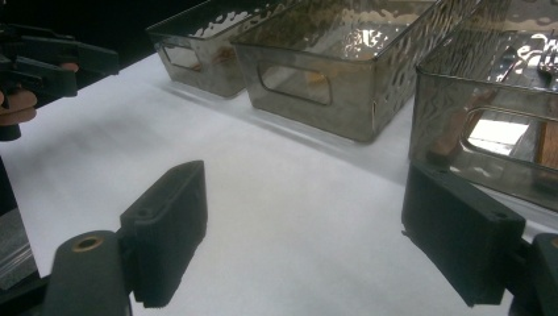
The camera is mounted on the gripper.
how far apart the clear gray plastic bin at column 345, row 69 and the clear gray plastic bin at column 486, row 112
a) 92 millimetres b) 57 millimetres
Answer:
a
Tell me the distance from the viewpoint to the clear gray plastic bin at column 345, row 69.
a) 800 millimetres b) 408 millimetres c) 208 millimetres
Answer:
c
